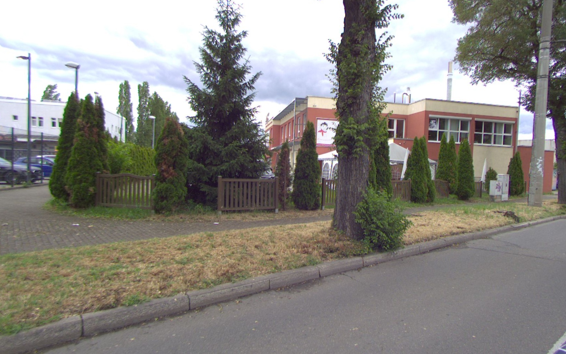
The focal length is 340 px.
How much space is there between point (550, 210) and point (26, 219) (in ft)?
61.5

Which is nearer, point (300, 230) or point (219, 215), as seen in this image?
point (300, 230)

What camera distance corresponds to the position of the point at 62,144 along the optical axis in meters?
10.7

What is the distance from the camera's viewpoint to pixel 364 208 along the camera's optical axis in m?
6.41

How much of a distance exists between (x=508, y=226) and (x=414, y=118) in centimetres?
1883

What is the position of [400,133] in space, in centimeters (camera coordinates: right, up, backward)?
(1014, 366, -2943)

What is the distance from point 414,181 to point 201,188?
1005 cm

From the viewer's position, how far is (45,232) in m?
7.20

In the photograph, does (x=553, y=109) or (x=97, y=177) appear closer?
(x=97, y=177)

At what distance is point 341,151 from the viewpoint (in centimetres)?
661

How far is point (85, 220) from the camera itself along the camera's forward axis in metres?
8.65

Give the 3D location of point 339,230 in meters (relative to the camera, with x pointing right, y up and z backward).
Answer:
(1.09, -0.99, -6.60)

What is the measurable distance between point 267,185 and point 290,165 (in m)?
1.28

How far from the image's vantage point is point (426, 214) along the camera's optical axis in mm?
11008

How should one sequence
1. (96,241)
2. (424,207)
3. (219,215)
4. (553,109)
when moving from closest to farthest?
1. (96,241)
2. (219,215)
3. (424,207)
4. (553,109)

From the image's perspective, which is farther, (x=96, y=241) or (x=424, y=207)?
(x=424, y=207)

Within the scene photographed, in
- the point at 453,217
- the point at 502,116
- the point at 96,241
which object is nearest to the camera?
the point at 96,241

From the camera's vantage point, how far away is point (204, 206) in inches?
427

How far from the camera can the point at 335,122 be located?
6718 millimetres

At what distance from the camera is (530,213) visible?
1269 cm

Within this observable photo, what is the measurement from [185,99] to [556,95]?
18044 mm

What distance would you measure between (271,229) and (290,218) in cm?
319

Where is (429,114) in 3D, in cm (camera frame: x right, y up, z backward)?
(1132, 464, -2607)
